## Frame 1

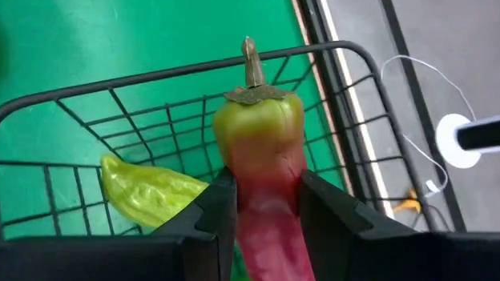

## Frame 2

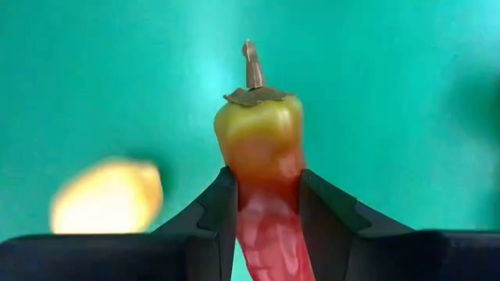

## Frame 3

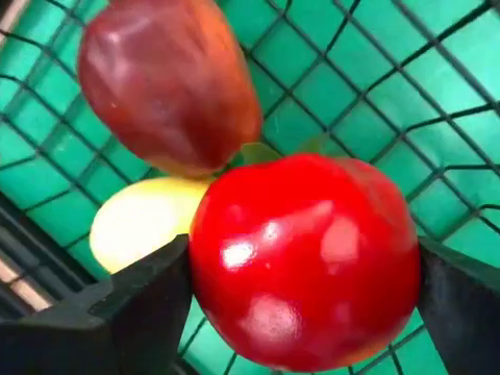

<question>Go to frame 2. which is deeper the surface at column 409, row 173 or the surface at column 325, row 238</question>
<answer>the surface at column 409, row 173</answer>
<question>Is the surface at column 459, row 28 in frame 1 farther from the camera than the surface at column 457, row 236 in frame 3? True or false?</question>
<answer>true</answer>
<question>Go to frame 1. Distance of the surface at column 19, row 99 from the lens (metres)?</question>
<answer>0.121 m</answer>
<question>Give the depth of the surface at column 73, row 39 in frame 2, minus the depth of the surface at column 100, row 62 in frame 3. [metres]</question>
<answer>0.086 m</answer>
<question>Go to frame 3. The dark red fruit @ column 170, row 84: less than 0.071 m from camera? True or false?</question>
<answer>false</answer>
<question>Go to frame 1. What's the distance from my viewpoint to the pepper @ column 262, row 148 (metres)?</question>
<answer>0.095 m</answer>
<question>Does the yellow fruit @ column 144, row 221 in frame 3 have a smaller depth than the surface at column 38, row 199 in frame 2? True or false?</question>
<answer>true</answer>
